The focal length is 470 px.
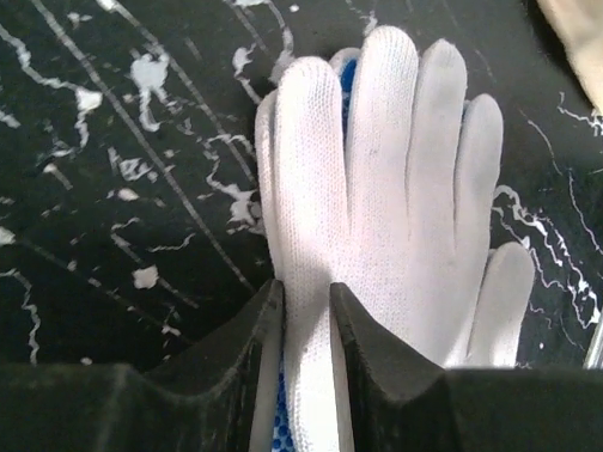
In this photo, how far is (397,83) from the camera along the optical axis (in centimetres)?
16.8

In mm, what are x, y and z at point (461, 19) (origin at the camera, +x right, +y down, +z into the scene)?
(71, -91, 206)

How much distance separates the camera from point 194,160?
0.14 meters

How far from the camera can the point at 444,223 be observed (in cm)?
18.4

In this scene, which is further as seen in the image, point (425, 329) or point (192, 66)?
point (425, 329)

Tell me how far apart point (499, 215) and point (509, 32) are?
90 mm

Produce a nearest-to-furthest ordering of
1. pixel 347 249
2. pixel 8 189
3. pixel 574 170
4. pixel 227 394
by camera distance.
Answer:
1. pixel 227 394
2. pixel 8 189
3. pixel 347 249
4. pixel 574 170

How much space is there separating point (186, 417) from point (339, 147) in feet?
0.40

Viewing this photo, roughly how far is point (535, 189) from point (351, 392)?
203 millimetres

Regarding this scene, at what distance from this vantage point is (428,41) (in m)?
0.19

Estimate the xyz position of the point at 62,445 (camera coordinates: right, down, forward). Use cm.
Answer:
(-1.6, 1.5, 3.1)

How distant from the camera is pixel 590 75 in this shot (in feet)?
0.86

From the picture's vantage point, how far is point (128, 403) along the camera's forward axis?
0.123 feet

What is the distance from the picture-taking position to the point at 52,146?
4.61 inches

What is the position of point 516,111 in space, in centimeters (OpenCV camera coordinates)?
(10.7, -5.7, 23.2)

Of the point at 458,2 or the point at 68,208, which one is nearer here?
the point at 68,208

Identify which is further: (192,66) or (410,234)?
(410,234)

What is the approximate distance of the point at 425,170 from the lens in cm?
17.9

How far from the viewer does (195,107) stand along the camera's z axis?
0.14 m

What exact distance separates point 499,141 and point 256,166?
118mm

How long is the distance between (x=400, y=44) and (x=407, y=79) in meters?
0.01

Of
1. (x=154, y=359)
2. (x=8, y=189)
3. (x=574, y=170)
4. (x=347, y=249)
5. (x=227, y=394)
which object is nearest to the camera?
(x=227, y=394)

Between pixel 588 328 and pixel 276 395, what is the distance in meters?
0.23
